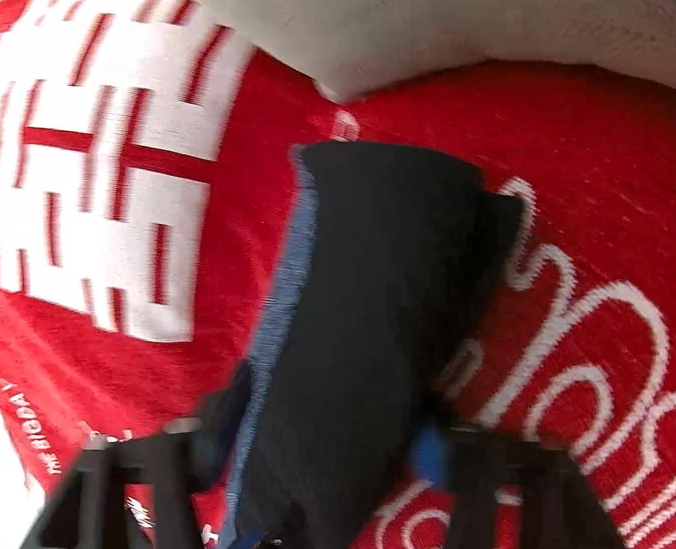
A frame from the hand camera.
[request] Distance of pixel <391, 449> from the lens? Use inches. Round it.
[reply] 3 in
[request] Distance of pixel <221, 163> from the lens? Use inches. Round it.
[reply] 10 in
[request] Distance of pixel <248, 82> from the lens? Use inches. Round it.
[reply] 9 in
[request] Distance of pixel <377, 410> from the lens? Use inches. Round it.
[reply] 3 in
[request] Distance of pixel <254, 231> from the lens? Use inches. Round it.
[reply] 11 in
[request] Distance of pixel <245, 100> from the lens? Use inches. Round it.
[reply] 9 in
